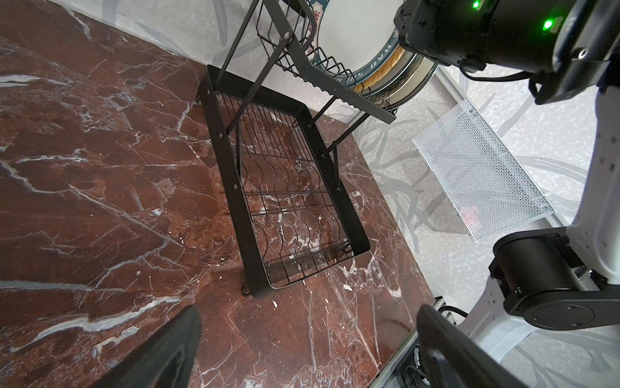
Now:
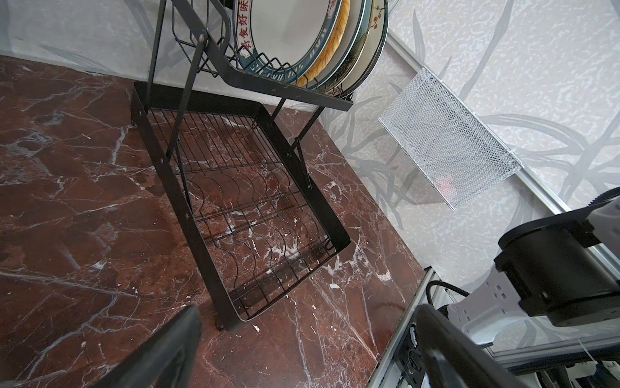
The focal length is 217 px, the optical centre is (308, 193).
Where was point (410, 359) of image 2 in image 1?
[410, 377]
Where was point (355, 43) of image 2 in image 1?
[412, 63]
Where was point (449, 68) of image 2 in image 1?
[491, 104]
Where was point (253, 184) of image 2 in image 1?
[288, 176]
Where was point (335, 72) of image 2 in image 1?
[387, 86]
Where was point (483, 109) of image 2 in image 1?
[520, 149]
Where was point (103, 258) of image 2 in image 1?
[161, 207]
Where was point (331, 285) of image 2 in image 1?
[345, 286]
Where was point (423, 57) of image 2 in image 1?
[465, 90]
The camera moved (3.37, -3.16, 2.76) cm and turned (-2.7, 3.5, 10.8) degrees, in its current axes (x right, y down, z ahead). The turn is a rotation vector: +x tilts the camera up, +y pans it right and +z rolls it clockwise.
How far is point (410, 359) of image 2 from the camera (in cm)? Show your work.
Same point in image 1: (410, 377)
Lens distortion: small, but non-square pixels can throw off triangulation
Estimated depth ≈ 45.0 cm
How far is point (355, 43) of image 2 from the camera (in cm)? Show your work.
Same point in image 1: (412, 63)
Lens distortion: small, but non-square pixels can throw off triangulation
Estimated depth ≈ 29.9 cm
